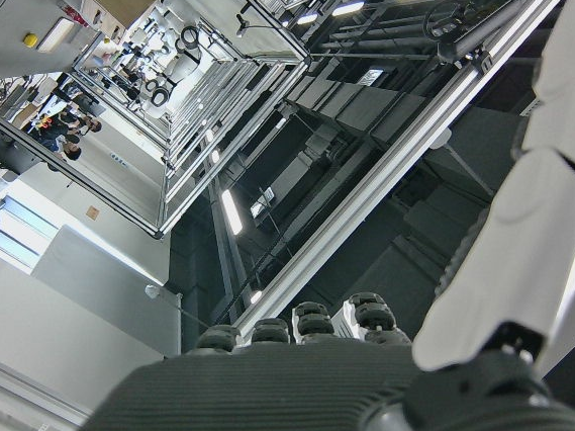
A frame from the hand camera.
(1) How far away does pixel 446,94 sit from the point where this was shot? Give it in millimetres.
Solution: 660 mm.
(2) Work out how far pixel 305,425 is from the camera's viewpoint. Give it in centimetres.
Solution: 9.1 cm.
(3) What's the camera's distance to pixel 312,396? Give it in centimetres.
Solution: 9.6 cm.
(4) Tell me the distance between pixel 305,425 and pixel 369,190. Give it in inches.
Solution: 23.4 in.
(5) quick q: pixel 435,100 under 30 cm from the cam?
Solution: No.
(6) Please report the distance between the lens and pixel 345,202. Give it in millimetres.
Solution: 688 mm.
